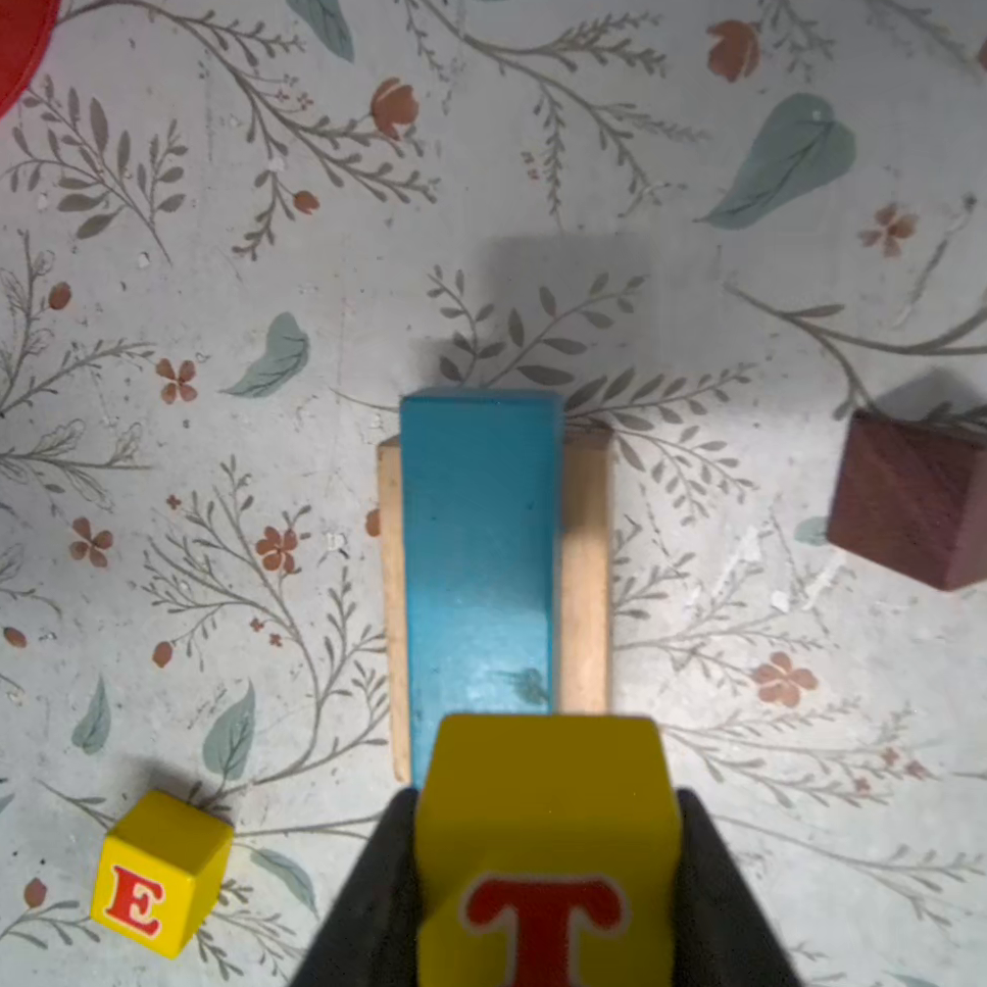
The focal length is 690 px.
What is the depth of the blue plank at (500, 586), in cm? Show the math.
Actual size: about 2.9 cm
Endpoints: (406, 586), (556, 586)
Apparent size = 556 - 406 = 150 px
Depth = focal length * actual size / apparent size = 690 * 2.9 / 150 = 13.3 cm
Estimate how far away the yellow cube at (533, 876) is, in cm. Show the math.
Actual size: about 2.8 cm
Endpoints: (420, 876), (674, 876)
Apparent size = 674 - 420 = 254 px
Depth = focal length * actual size / apparent size = 690 * 2.8 / 254 = 7.6 cm
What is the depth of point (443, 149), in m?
0.16
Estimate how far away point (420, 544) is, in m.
0.13
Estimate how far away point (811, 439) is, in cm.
15.9
